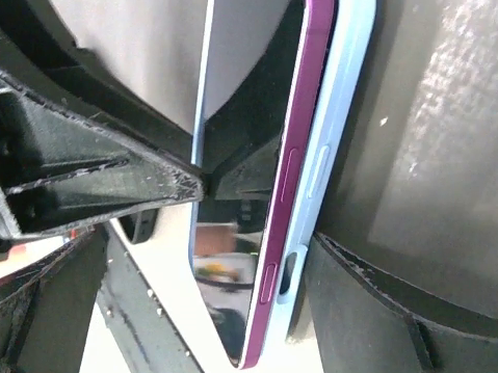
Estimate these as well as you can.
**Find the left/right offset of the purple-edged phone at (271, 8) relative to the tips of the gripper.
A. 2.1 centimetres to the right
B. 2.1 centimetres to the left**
A

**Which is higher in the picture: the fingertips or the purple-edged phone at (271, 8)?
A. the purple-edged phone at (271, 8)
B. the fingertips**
A

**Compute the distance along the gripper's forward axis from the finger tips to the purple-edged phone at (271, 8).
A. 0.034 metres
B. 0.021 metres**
A

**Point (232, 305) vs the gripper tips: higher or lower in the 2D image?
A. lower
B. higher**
A

